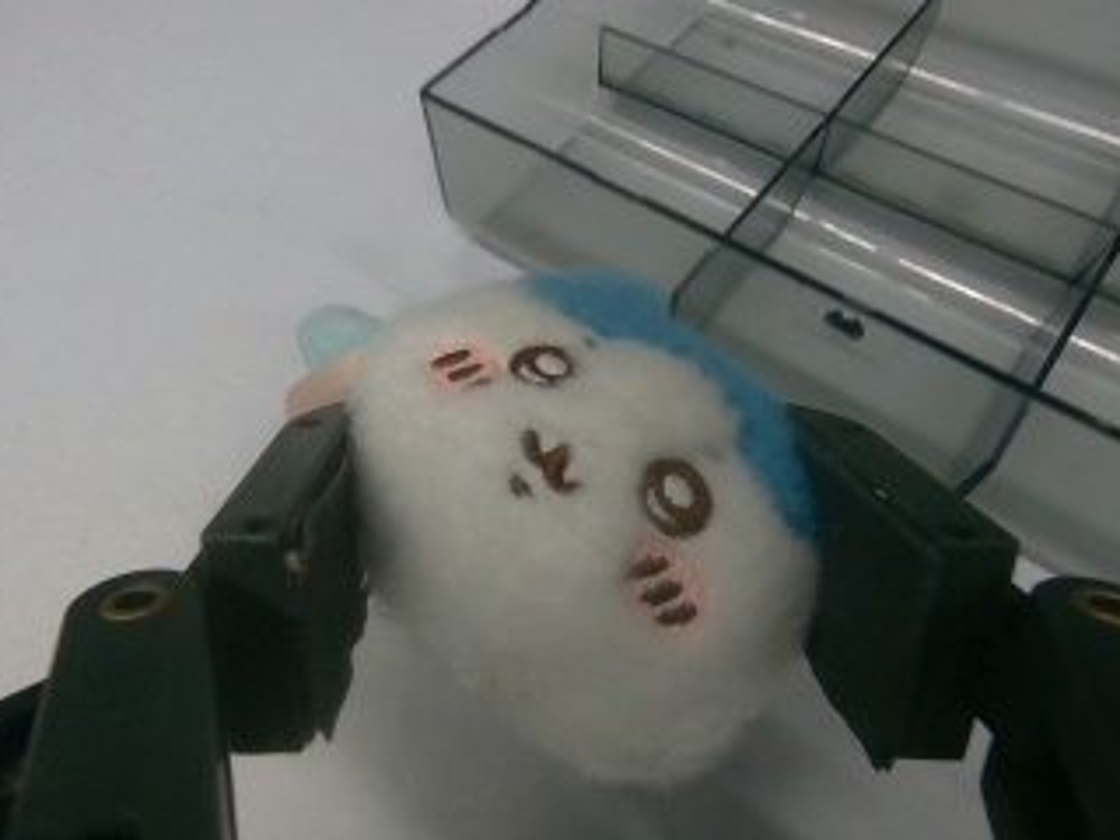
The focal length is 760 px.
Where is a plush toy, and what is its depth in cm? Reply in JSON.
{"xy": [589, 505], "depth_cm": 6.8}
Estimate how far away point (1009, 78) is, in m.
0.188
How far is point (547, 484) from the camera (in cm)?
6.9
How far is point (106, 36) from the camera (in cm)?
24.8
